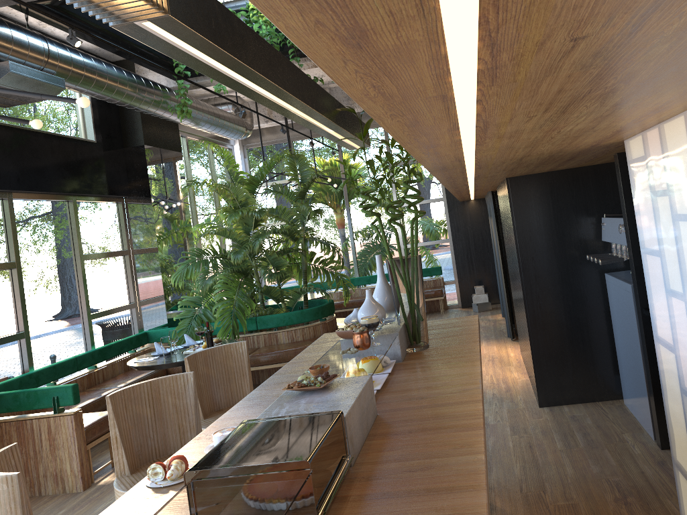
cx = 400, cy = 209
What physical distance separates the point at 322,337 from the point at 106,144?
4.97 metres

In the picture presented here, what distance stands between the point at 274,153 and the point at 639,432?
926 cm

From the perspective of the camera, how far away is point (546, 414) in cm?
501

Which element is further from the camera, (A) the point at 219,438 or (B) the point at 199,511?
(A) the point at 219,438

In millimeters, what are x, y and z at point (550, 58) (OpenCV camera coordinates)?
(287, -290, 1142)

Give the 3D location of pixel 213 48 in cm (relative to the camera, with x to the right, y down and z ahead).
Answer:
(-52, -45, 166)

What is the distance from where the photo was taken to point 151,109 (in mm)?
7079

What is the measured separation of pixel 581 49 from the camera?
3.64 feet

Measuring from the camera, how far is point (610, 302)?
4.95m

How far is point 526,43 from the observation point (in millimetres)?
1015

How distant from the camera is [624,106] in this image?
191 cm

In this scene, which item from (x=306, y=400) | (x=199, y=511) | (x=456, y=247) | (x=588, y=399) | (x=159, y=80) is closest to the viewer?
(x=199, y=511)

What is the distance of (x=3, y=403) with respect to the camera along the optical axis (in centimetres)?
486

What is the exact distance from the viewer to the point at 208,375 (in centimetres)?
389

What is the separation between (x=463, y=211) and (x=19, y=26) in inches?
311

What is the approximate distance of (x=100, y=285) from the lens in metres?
7.26

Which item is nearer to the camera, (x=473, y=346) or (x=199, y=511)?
(x=199, y=511)

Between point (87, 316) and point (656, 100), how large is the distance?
22.4ft

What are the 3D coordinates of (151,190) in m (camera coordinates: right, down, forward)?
(-3.30, -0.25, 7.89)

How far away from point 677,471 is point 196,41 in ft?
10.0

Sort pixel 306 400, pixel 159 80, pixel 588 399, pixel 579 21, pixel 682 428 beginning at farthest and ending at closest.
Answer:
1. pixel 159 80
2. pixel 588 399
3. pixel 682 428
4. pixel 306 400
5. pixel 579 21

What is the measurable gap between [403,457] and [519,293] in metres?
3.99

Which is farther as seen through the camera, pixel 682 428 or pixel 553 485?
pixel 553 485
